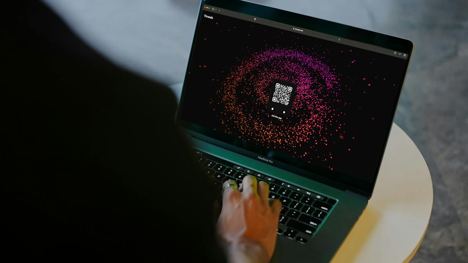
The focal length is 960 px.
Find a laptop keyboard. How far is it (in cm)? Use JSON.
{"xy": [290, 197], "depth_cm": 142.7}
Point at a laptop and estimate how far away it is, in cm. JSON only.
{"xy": [292, 117], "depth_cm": 147.6}
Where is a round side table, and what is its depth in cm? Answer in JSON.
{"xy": [384, 221], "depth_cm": 141.9}
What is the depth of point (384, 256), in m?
1.36
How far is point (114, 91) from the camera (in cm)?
97.2
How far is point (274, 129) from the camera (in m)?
1.50
